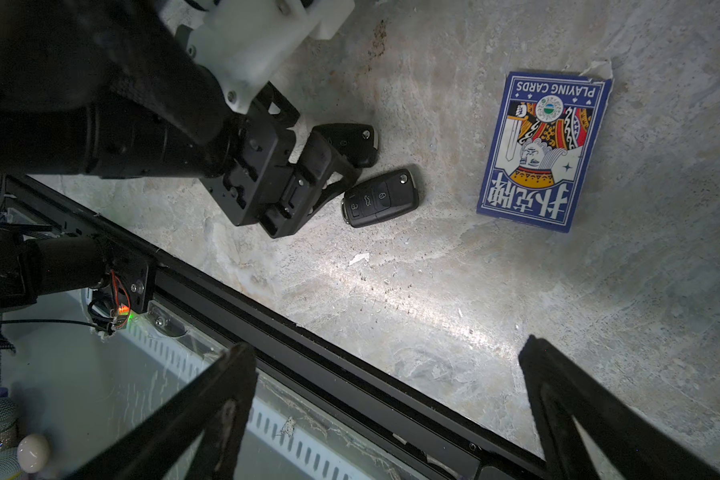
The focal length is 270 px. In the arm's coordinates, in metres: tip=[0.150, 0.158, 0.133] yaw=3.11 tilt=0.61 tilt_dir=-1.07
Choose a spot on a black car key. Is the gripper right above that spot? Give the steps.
Black car key: at (386, 196)
Where the gripper would land: (445, 314)
Offset right in the image ≈ -0.045 m
Offset up in the image ≈ 0.091 m
Image right, in the arm's axes = (cos(yaw), sin(yaw)) = (cos(3.11), sin(3.11)) = (-1.000, 0.032)
Image up, in the arm's axes = (-sin(yaw), cos(yaw)) = (-0.032, -1.000)
Move = offset right × image right + offset up × image up = -0.045 × (-1.000, 0.032) + 0.091 × (-0.032, -1.000) = (0.042, -0.092) m
Target = tip + move = (0.150, 0.158) + (0.042, -0.092) = (0.192, 0.066) m
Distance to move = √(0.042² + (-0.092)²) = 0.101 m
Lined up (within 0.02 m)? 0.101 ≥ 0.02, so no
